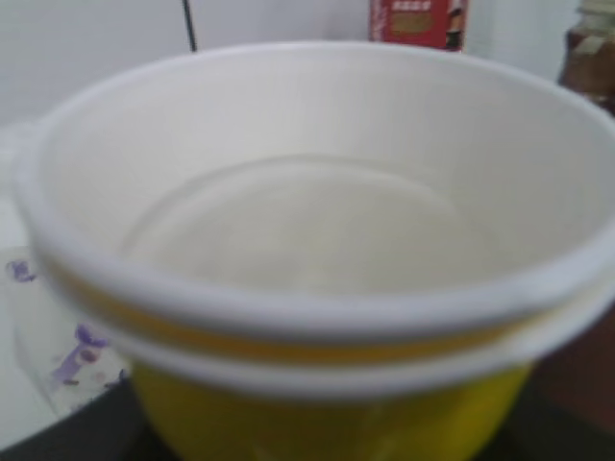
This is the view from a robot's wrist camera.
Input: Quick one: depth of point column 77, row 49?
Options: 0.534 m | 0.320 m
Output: 0.320 m
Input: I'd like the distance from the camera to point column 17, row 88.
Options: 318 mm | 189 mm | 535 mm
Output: 318 mm
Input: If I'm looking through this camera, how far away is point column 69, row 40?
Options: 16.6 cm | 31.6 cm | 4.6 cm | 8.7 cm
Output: 31.6 cm
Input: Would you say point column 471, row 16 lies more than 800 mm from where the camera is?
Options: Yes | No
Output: No
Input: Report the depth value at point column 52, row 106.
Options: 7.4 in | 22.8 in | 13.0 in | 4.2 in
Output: 13.0 in
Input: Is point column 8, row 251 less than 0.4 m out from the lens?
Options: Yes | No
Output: Yes
